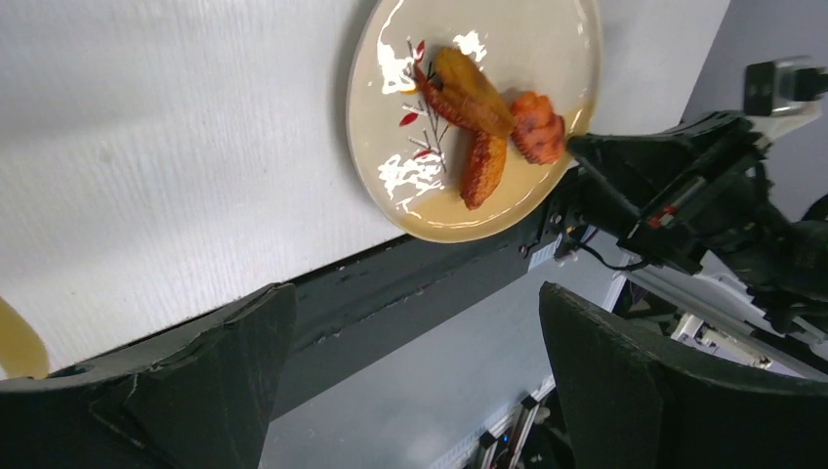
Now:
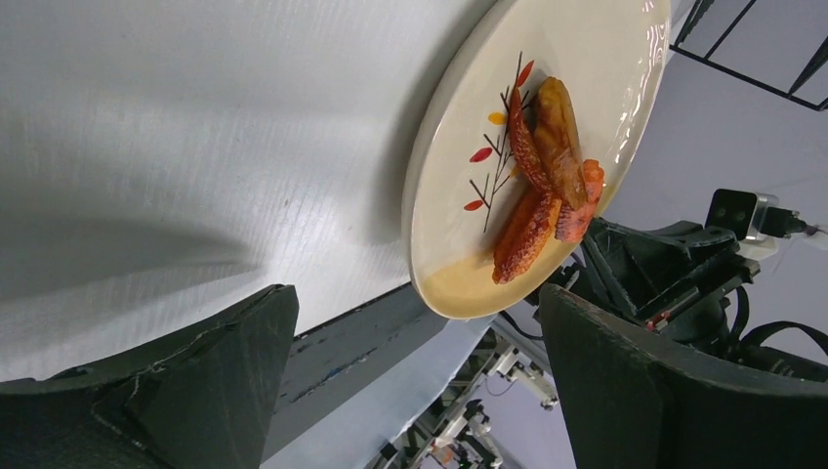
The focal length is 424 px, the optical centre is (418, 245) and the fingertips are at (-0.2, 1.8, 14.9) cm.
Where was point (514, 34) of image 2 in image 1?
[398, 28]
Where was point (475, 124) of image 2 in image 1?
[388, 100]
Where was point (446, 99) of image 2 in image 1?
[349, 91]
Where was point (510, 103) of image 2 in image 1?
[416, 76]
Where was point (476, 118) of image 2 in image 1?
[387, 95]
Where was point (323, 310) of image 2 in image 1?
[344, 246]
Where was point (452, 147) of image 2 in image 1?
[374, 121]
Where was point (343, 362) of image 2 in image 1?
[398, 293]
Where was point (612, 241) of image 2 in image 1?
[603, 152]
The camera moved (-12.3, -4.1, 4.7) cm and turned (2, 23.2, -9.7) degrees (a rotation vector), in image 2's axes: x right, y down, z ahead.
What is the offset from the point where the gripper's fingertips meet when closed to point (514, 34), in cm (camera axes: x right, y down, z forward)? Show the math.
In image 1: (398, 28)
Lens distortion: small
Corrected for the turn = (398, 28) rotated by (-2, -23.2, 9.7) degrees = (256, 13)
Disparity in x = 256 - 514 = -258 px
Pixels from centre = 256 - 418 = -162 px
Depth = (focal length * move right - pixels from centre * move ahead) / disparity = (424 * (-12.3) - (-162) * 4.7) / (-258) = (-5215.2 - (-761.4)) / (-258) = -4453.8 / (-258) = 17.3 cm
Right of the camera ≈ 4.0 cm
Down from the camera ≈ -8.8 cm
From the fingertips = (right, down, depth) - fingertips = (4.0, -8.8, 17.3) - (-0.2, 1.8, 14.9) = (4.2, -10.6, 2.4) cm
Between the fingers? no
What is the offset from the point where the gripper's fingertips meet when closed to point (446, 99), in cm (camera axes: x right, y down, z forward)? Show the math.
In image 1: (349, 91)
Lens distortion: small
Corrected for the turn = (349, 91) rotated by (-2, -23.2, 9.7) degrees = (184, 59)
Disparity in x = 184 - 446 = -262 px
Pixels from centre = 184 - 418 = -234 px
Depth = (focal length * move right - pixels from centre * move ahead) / disparity = (424 * (-12.3) - (-234) * 4.7) / (-262) = (-5215.2 - (-1099.8)) / (-262) = -4115.4 / (-262) = 15.7 cm
Right of the camera = (x - centre x) * depth / focal length = (446 - 418) * 15.7 / 424 = 1.0 cm
Down from the camera = (y - centre y) * depth / focal length = (99 - 245) * 15.7 / 424 = -5.4 cm
From the fingertips = (right, down, depth) - fingertips = (1.0, -5.4, 15.7) - (-0.2, 1.8, 14.9) = (1.2, -7.2, 0.8) cm
Between the fingers? no
